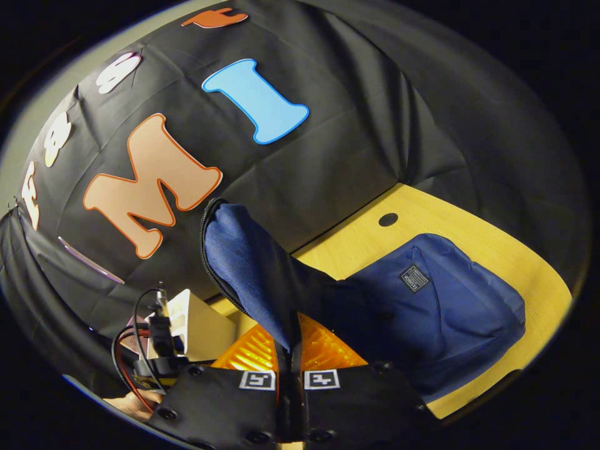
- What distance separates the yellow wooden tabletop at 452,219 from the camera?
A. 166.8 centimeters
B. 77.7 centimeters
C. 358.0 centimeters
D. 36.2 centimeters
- D
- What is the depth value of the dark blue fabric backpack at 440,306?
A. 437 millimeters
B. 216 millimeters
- B
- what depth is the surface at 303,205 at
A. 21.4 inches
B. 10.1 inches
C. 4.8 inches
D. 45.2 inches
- A
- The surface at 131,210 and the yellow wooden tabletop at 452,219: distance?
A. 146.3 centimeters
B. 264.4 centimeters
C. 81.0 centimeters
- C
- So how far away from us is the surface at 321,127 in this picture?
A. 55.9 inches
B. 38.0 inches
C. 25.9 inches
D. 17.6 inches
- D
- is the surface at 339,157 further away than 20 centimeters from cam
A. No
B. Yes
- B
